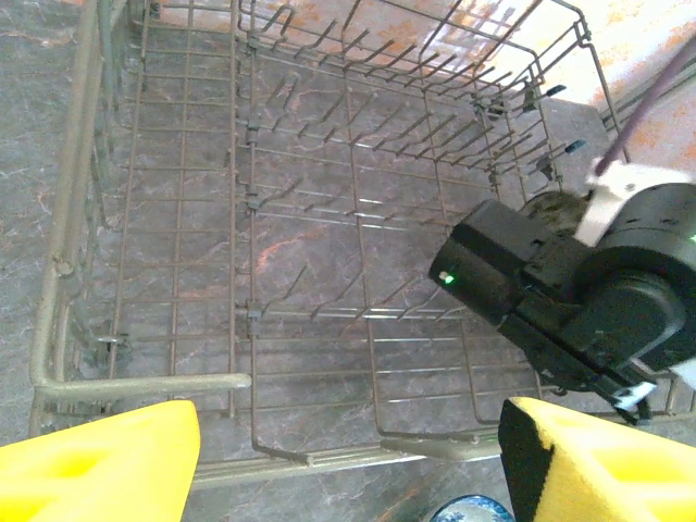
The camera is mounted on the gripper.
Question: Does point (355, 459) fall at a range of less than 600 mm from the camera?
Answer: Yes

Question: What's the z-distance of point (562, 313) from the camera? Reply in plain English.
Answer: Looking through the camera, point (562, 313) is about 237 mm away.

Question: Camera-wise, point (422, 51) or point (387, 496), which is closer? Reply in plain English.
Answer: Out of point (422, 51) and point (387, 496), closest to the camera is point (387, 496).

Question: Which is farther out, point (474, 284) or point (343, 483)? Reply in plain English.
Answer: As for point (474, 284) and point (343, 483), the farther away is point (343, 483).

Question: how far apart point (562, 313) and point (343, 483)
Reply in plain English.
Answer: Going straight from point (562, 313) to point (343, 483) covers 248 mm.

